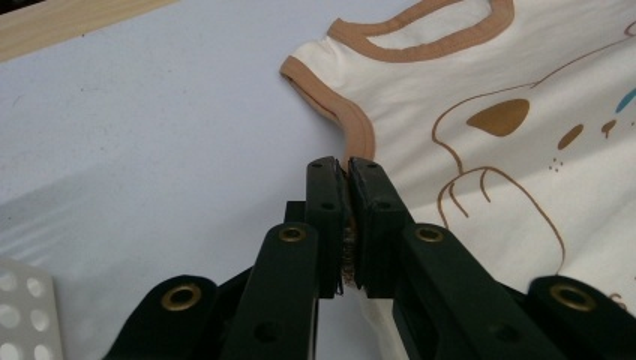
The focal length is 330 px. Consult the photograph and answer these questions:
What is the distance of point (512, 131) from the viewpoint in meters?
0.163

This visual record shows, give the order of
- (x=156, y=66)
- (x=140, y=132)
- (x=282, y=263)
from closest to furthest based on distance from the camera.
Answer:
(x=282, y=263)
(x=140, y=132)
(x=156, y=66)

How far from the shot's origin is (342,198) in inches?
3.54

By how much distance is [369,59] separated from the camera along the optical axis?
0.206 meters

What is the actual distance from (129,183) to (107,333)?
0.237 feet

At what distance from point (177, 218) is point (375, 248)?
0.117m

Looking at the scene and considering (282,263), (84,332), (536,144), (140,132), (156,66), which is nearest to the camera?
(282,263)

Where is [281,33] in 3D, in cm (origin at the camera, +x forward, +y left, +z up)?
(21.7, 2.5, 9.8)

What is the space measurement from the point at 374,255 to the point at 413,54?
16.6 cm

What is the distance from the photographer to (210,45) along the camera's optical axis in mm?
216

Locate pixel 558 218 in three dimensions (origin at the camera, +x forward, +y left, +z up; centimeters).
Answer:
(14.1, -10.5, -1.7)

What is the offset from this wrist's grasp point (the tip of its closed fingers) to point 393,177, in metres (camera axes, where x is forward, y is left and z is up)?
(0.038, -0.026, 0.009)

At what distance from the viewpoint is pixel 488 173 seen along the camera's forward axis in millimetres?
151

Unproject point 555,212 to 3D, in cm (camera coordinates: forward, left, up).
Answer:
(14.2, -10.4, -1.4)

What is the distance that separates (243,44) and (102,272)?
0.512 ft

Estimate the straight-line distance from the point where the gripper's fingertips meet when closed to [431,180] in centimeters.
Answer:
5.5

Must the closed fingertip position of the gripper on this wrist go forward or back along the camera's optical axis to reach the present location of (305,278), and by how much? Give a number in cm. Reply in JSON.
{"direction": "back", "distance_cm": 5.5}

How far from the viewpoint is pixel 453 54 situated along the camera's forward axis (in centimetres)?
19.8

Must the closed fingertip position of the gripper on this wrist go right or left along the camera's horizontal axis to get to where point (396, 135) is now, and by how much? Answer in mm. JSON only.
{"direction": "right", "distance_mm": 31}

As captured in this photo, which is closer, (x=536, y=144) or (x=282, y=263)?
(x=282, y=263)

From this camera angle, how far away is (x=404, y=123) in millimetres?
171

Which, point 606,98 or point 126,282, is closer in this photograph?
point 126,282

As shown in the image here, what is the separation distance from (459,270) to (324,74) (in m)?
0.164

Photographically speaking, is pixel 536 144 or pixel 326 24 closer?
pixel 536 144

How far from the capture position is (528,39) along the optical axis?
0.204 m

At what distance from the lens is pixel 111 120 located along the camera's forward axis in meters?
0.190
